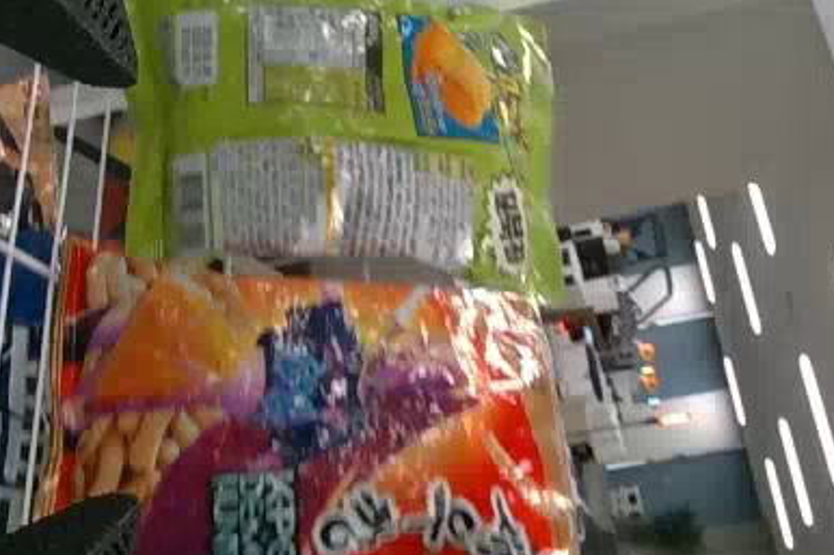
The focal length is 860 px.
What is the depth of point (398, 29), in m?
0.429
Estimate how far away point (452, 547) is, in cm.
32.5
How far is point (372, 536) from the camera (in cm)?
31.4
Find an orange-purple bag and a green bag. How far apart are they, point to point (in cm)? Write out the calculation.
Orange-purple bag: pixel (335, 467), depth ≈ 32.4 cm
Green bag: pixel (344, 130), depth ≈ 39.8 cm
Offset across the image ≈ 14.2 cm
Depth offset = 39.8 - 32.4 = 7.4 cm
Straight-line distance = sqrt(offset across the image^2 + depth offset^2) = sqrt(14.2^2 + 7.4^2) = 16.0 cm
